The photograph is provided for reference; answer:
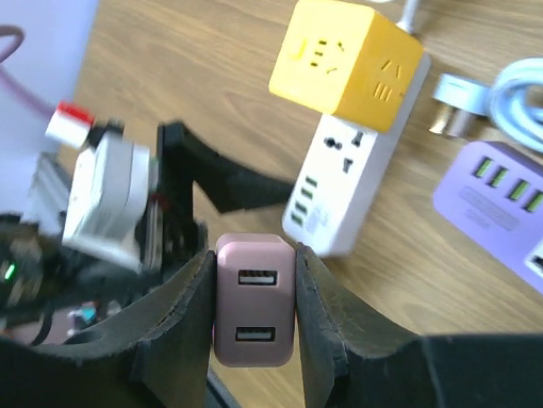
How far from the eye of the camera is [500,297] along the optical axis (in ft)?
0.830

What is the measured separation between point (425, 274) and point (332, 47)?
0.527 ft

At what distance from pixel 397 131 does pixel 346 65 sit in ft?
0.290

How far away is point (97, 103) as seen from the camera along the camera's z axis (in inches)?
24.28

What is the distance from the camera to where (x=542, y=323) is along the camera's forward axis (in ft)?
0.782

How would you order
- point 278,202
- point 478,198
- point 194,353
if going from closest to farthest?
point 194,353 → point 478,198 → point 278,202

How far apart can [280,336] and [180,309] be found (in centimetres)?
4.9

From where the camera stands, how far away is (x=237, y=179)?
1.028 feet

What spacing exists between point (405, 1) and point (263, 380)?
1.088 ft

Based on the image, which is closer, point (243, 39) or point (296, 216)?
point (296, 216)

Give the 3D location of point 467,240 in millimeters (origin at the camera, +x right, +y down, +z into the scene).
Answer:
(125, 23, 267)

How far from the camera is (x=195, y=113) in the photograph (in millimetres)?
459

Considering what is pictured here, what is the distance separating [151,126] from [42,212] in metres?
0.361

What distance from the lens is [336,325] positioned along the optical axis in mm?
82

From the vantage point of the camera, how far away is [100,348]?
0.069 meters

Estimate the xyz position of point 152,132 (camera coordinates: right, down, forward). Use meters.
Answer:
(-0.145, -0.087, 0.513)

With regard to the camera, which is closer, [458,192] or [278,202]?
[458,192]

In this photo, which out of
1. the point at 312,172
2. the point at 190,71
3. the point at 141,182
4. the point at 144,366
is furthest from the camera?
the point at 190,71

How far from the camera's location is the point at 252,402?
1.269 feet

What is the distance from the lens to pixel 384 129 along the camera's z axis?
0.268 m

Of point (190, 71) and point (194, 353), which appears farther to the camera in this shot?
point (190, 71)

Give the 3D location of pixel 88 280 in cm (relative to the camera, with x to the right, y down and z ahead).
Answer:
(-12.0, 5.0, 27.5)

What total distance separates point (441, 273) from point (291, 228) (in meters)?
0.110
